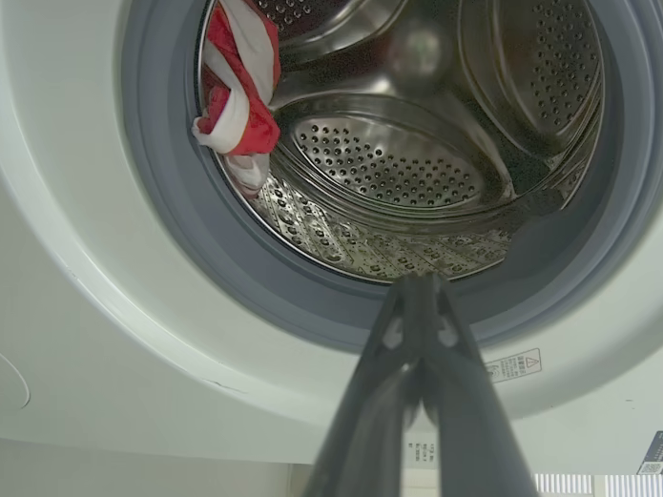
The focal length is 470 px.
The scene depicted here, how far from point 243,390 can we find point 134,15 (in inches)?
11.39

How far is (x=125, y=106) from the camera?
32.4cm

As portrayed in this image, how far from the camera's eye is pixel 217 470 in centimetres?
110.7

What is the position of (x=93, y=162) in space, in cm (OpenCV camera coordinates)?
(-15.8, -5.8, 35.3)

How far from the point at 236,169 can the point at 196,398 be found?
0.200 m

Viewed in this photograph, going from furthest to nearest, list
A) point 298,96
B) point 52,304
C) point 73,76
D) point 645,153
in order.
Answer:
point 298,96
point 52,304
point 73,76
point 645,153

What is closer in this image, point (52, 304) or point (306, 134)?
point (52, 304)

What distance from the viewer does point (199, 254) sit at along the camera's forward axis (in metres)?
0.372

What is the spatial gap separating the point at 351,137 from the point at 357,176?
5.8cm

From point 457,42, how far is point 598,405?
0.472m

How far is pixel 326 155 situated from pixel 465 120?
0.209 m

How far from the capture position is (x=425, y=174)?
709mm

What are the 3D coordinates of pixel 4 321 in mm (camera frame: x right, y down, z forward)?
(-262, 60, 431)

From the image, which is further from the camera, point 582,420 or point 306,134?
point 306,134

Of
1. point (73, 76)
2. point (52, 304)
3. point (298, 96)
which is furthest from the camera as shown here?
point (298, 96)

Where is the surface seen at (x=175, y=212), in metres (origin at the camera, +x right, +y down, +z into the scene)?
(-0.107, -0.025, 0.358)

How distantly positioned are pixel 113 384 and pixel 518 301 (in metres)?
0.354

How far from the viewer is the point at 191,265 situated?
384 mm

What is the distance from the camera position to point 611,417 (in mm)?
351

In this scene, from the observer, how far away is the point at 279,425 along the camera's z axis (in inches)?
17.03

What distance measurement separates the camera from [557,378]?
358 mm

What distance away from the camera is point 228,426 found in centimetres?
44.9
